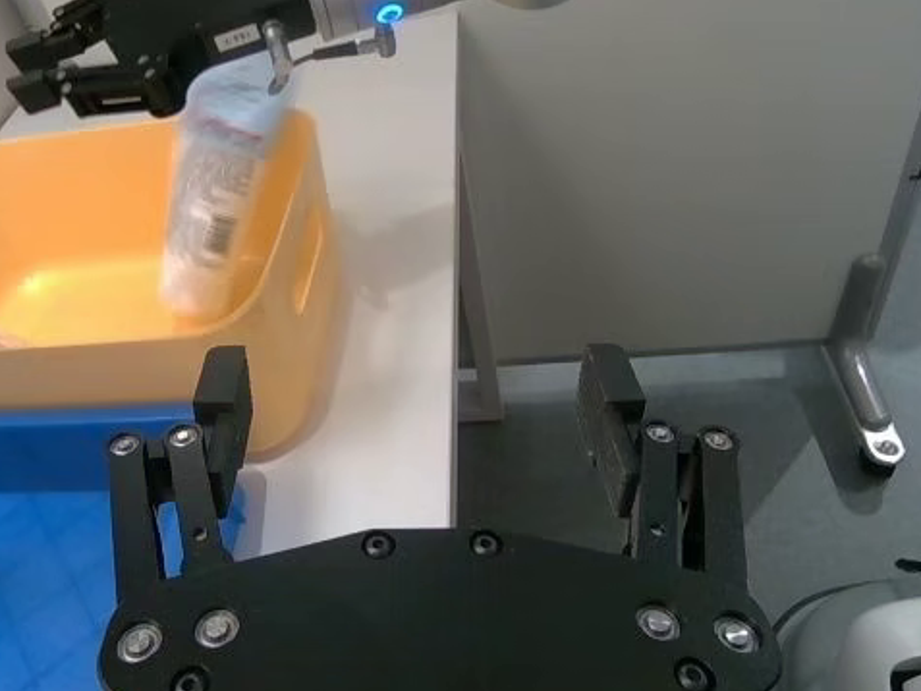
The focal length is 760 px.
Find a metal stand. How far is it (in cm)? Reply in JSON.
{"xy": [883, 450], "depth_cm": 129.0}
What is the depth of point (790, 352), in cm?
152.4
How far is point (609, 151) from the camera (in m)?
1.09
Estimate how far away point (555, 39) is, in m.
0.97
